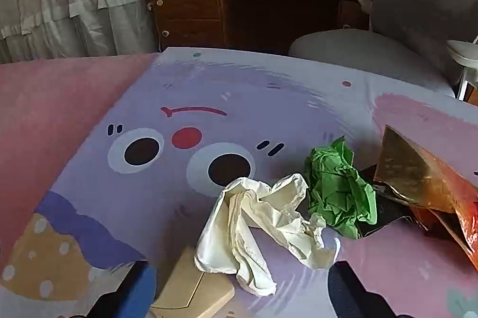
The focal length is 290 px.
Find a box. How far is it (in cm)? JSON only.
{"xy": [191, 296], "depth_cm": 19.0}
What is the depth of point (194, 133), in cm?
32.1
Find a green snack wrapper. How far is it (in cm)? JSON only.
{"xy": [340, 196], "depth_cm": 21.3}
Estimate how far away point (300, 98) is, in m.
0.353
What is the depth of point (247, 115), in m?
0.337
